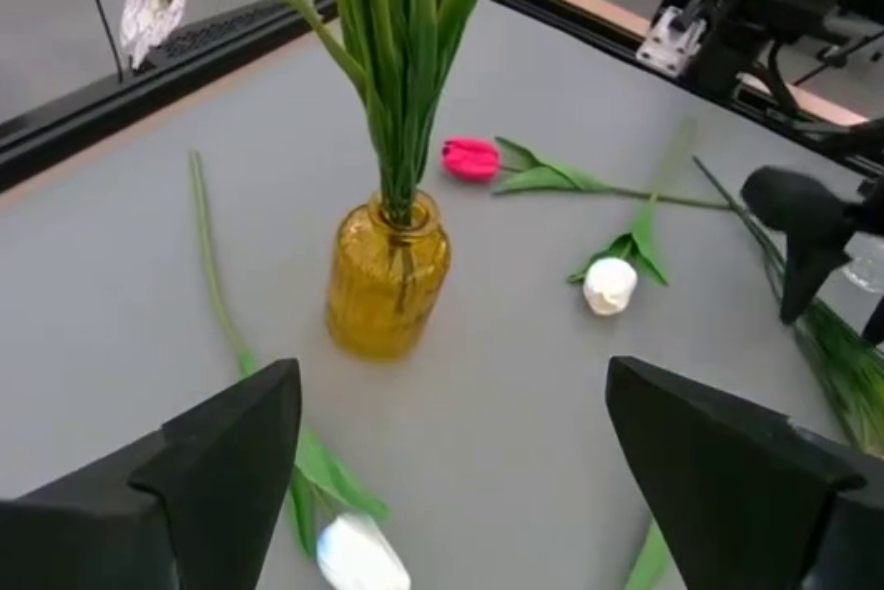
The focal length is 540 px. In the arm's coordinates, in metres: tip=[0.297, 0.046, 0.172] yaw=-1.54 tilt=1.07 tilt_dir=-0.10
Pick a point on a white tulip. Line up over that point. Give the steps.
White tulip: pixel (608, 285)
Going straight down, the gripper lands at: (344, 572)
Gap right in the image ≈ 0.161 m
Gap up in the image ≈ 0.178 m
Image right, in the arm's axes = (cos(yaw), sin(yaw)) = (cos(-1.54), sin(-1.54)) = (0.031, -1.000)
Image up, in the arm's axes = (-sin(yaw), cos(yaw)) = (1.000, 0.031)
Move = gap right × image right + gap up × image up = 0.161 × (0.031, -1.000) + 0.178 × (1.000, 0.031) = (0.183, -0.155) m
Target = tip + move = (0.297, 0.046) + (0.183, -0.155) = (0.480, -0.109) m
Distance to move = √(0.183² + (-0.155)²) = 0.240 m
Lined up before moving (within 0.02 m)? 0.240 ≥ 0.02, so no
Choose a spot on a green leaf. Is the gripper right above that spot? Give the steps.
Green leaf: pixel (303, 512)
Going straight down, the gripper lands at: (344, 572)
Gap right in the image ≈ -0.018 m
Gap up in the image ≈ 0.031 m
Image right, in the arm's axes = (cos(yaw), sin(yaw)) = (cos(-1.54), sin(-1.54)) = (0.031, -1.000)
Image up, in the arm's axes = (-sin(yaw), cos(yaw)) = (1.000, 0.031)
Move = gap right × image right + gap up × image up = -0.018 × (0.031, -1.000) + 0.031 × (1.000, 0.031) = (0.030, 0.019) m
Target = tip + move = (0.297, 0.046) + (0.030, 0.019) = (0.327, 0.065) m
Distance to move = √(0.030² + 0.019²) = 0.036 m
Lined up (within 0.02 m)? 0.036 ≥ 0.02, so no
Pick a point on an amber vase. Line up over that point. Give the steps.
Amber vase: pixel (391, 258)
Going straight down, the gripper lands at: (344, 572)
Gap right in the image ≈ 0.006 m
Gap up in the image ≈ 0.126 m
Image right, in the arm's axes = (cos(yaw), sin(yaw)) = (cos(-1.54), sin(-1.54)) = (0.031, -1.000)
Image up, in the arm's axes = (-sin(yaw), cos(yaw)) = (1.000, 0.031)
Move = gap right × image right + gap up × image up = 0.006 × (0.031, -1.000) + 0.126 × (1.000, 0.031) = (0.126, -0.002) m
Target = tip + move = (0.297, 0.046) + (0.126, -0.002) = (0.423, 0.044) m
Distance to move = √(0.126² + (-0.002)²) = 0.126 m
Lined up before moving (within 0.02 m)? 0.126 ≥ 0.02, so no
